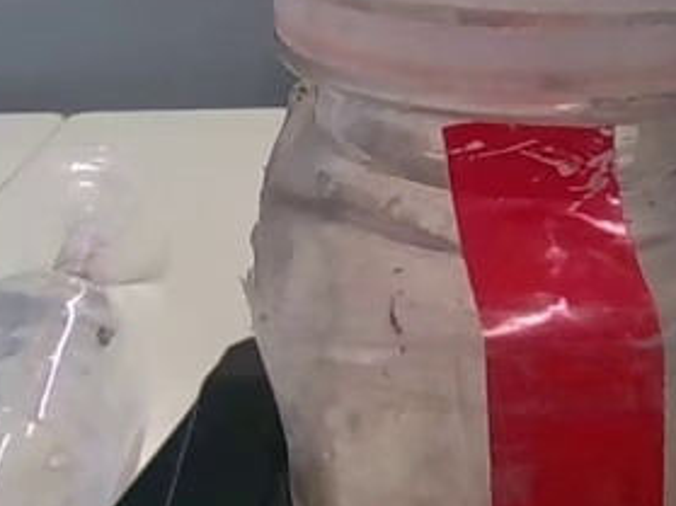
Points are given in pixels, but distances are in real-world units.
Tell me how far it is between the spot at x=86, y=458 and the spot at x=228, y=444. My estimate is 24.1 centimetres.
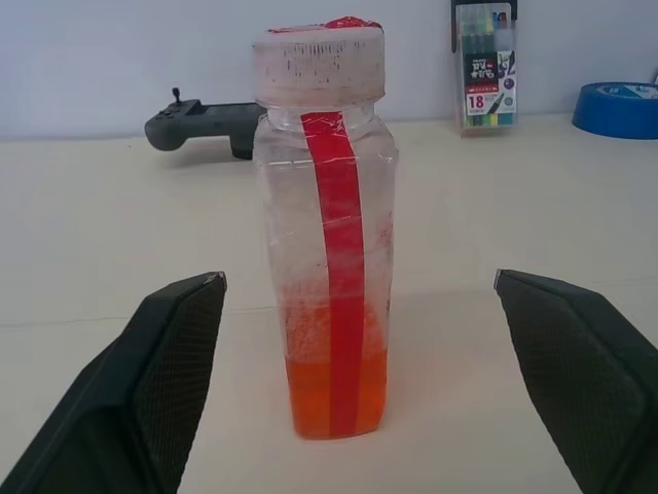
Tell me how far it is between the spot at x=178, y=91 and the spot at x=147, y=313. My estimate is 45.5 centimetres.
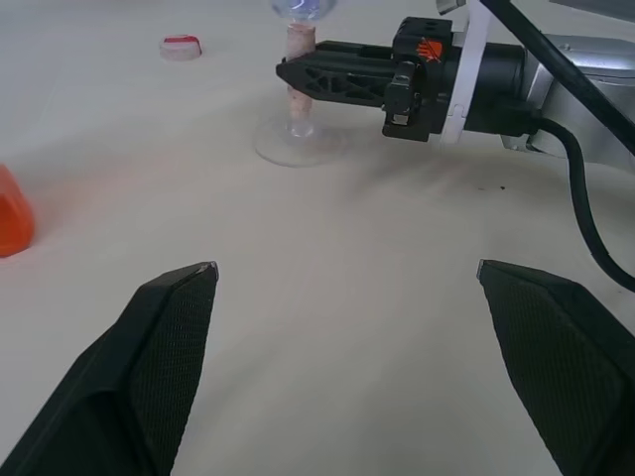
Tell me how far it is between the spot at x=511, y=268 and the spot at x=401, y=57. My estimate is 15.3 centimetres.
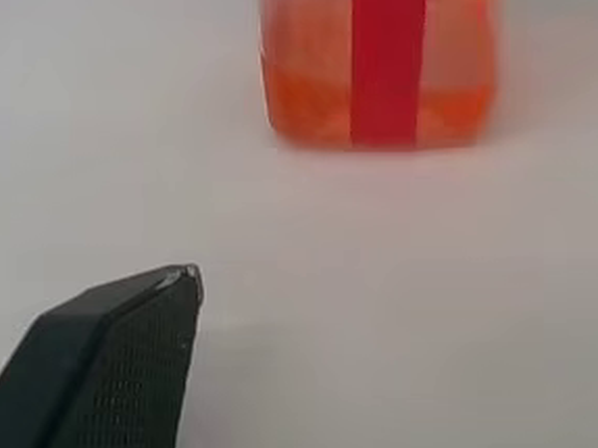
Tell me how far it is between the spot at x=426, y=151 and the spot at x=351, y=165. My estimate is 1.4 centimetres.
